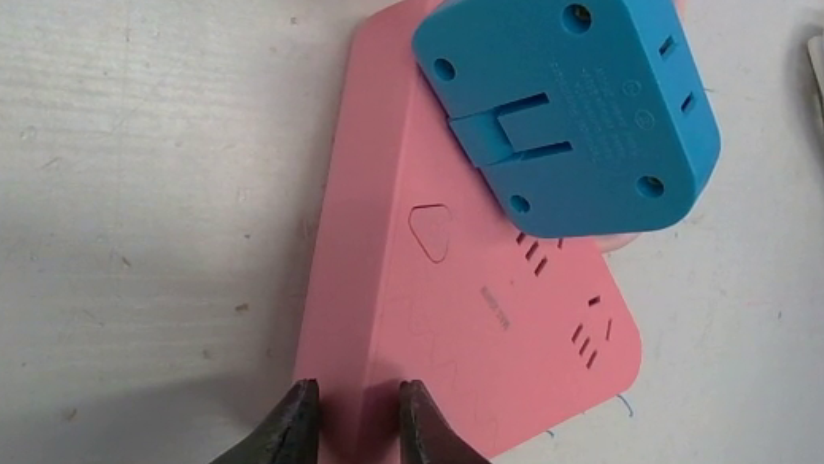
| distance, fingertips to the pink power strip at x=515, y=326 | 5.4 centimeters. |
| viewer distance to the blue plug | 12.4 centimeters. |
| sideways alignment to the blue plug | Right: 4.1 centimeters. |
